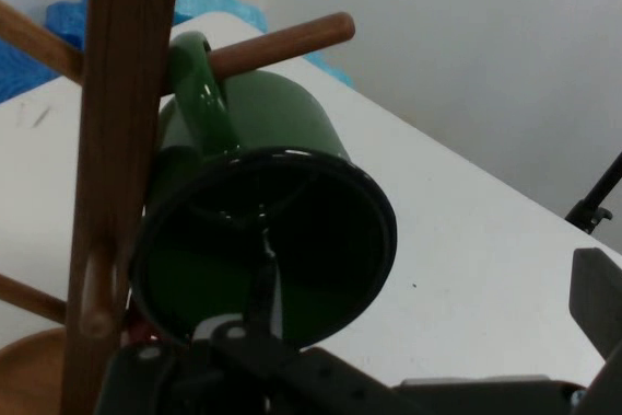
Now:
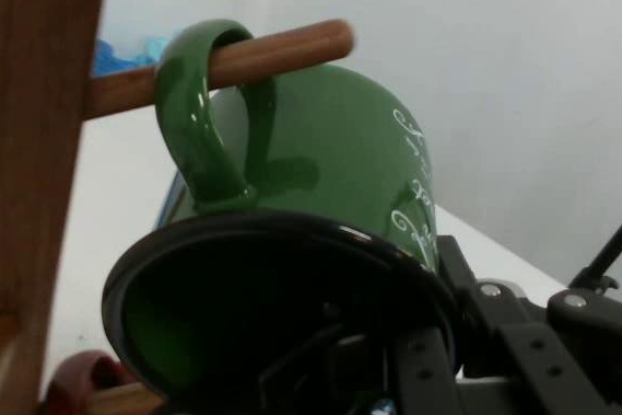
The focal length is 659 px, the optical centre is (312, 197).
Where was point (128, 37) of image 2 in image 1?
out of view
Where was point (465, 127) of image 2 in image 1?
[468, 68]
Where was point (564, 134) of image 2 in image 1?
[563, 71]
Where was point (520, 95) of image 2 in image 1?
[521, 36]
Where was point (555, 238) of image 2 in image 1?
[555, 171]
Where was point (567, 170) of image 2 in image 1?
[566, 106]
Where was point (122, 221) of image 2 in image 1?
hidden
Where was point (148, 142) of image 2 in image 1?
hidden
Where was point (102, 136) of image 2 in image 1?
hidden
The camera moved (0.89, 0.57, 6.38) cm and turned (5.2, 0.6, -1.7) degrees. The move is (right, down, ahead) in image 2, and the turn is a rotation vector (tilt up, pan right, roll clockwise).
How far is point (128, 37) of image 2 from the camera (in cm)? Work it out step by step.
Match in image 1: out of view, so can't triangulate
Depth by eye ≈ 81.8 cm
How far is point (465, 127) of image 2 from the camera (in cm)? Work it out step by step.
Match in image 1: (468, 68)
Lens distortion: small
Without the rotation = (468, 68) rotated by (-5.2, -0.6, 1.7) degrees = (462, 134)
Parallax in y = 134 - 127 = 7 px, too small to triangulate
Depth by eye ≈ 103.1 cm
